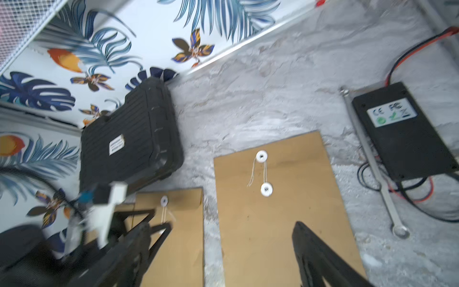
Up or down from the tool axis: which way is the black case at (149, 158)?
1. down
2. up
1
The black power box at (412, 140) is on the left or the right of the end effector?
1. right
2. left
1
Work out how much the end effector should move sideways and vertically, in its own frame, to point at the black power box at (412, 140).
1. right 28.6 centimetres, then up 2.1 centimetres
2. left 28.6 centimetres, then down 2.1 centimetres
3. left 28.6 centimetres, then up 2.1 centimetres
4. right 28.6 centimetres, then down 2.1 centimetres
4
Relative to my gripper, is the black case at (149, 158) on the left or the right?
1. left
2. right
1
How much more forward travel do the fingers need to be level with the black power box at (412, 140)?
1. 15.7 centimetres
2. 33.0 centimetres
1
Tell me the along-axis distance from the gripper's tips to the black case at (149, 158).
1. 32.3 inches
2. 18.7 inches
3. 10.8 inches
3
